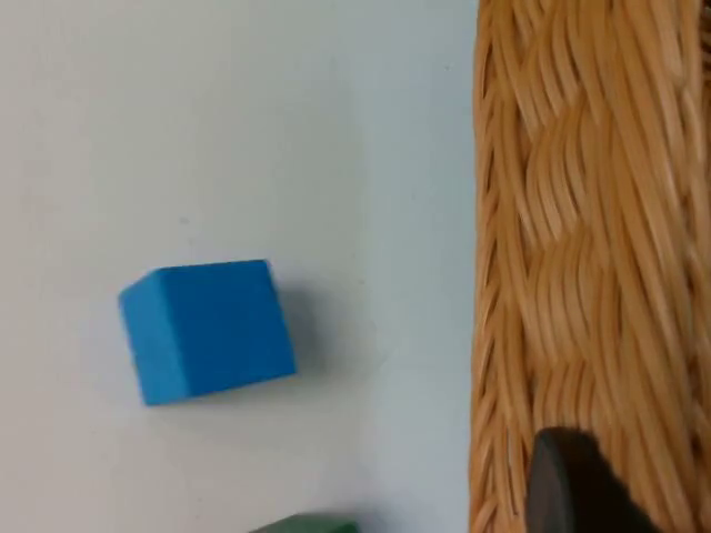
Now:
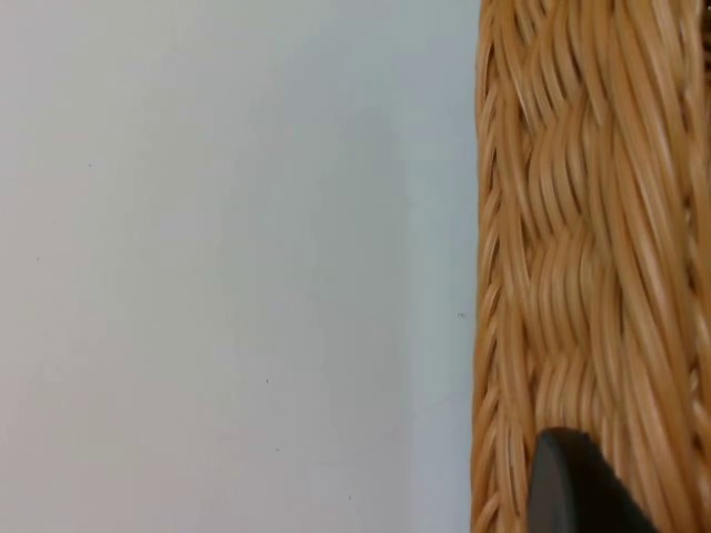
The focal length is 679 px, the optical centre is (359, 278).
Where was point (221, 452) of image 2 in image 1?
out of view
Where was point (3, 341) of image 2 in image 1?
out of view
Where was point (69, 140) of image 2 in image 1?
out of view
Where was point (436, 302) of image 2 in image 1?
out of view
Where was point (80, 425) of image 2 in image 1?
out of view
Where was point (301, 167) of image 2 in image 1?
out of view
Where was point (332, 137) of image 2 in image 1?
out of view
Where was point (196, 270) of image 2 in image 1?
out of view
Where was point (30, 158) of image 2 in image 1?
out of view
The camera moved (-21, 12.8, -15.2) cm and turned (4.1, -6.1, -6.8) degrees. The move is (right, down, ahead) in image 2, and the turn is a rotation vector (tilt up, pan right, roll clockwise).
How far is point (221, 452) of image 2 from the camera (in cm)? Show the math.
Same point in image 1: out of view, so can't triangulate
Depth ≈ 29.4 cm
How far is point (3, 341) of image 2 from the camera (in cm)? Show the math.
Same point in image 1: out of view, so can't triangulate
Depth ≈ 26.1 cm
